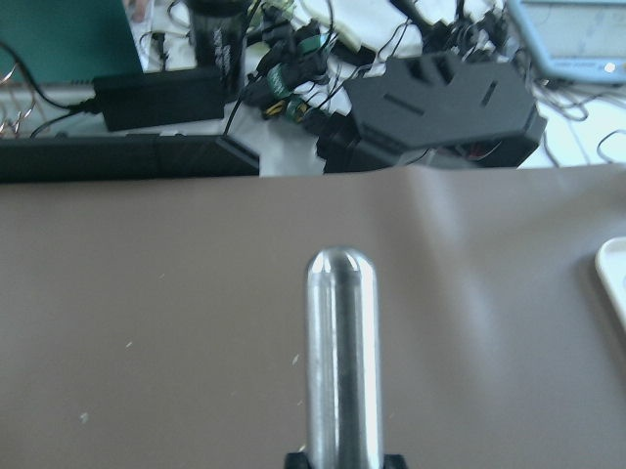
Between the spot at x=187, y=81 and the spot at x=395, y=219, the one lying at greater depth is the spot at x=187, y=81.
Subtracting the depth of the spot at x=600, y=409 from that of the spot at x=551, y=139 gives 324 mm.
The spot at x=545, y=311 is at a depth of 459 mm.
Relative to the camera, the spot at x=425, y=448 sits at a depth of 380 mm.
